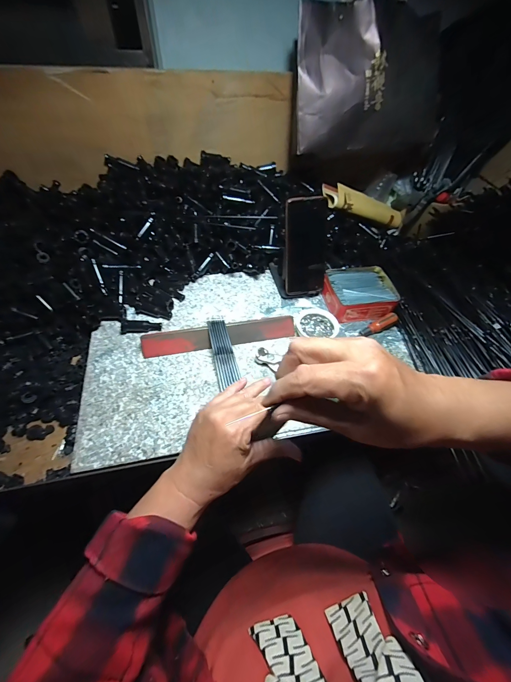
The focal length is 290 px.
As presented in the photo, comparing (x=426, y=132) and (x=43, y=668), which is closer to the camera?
(x=43, y=668)

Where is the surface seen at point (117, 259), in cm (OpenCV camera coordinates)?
(-26.3, -15.6, 54.6)

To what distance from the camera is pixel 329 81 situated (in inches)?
20.61

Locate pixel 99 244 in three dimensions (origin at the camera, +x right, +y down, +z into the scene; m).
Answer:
(-0.296, -0.183, 0.541)

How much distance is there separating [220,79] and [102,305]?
49.5cm

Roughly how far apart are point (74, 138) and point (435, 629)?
0.898 m

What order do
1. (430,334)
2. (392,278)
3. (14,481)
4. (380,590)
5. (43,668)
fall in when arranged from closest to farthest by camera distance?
(43,668), (380,590), (14,481), (430,334), (392,278)

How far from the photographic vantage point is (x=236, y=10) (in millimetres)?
570

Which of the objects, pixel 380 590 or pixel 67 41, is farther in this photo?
pixel 67 41

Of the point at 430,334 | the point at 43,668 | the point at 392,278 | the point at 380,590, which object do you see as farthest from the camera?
the point at 392,278

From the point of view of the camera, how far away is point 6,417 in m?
0.410

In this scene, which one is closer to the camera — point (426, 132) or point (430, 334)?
point (430, 334)

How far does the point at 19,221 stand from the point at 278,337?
0.534 metres

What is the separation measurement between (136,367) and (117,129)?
19.59 inches

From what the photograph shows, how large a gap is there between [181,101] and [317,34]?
271 mm

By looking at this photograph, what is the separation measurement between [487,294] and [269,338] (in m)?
0.405

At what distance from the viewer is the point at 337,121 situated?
1.822 ft

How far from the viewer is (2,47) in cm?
64.1

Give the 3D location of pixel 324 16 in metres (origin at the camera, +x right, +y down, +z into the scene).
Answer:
(0.117, -0.551, 0.485)

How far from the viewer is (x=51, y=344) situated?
0.478 metres

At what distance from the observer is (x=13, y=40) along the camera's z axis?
0.625 m

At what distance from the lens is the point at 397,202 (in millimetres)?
698

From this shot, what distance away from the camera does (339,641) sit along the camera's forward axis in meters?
0.232
